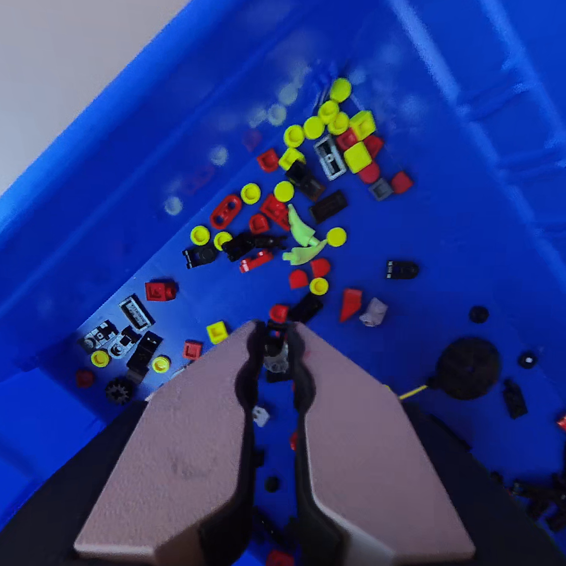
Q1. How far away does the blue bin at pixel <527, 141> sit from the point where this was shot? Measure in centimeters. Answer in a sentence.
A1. The blue bin at pixel <527, 141> appears at a camera distance of 12.7 cm.

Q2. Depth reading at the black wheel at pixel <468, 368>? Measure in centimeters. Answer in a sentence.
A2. From the viewpoint of this photo, the black wheel at pixel <468, 368> is 19.7 cm away.

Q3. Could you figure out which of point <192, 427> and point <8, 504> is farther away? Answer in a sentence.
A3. Between point <8, 504> and point <192, 427>, the one that lies farther from the camera is point <8, 504>.

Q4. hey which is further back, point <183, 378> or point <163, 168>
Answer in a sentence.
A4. Between point <183, 378> and point <163, 168>, the object deeper in the scene is point <163, 168>.

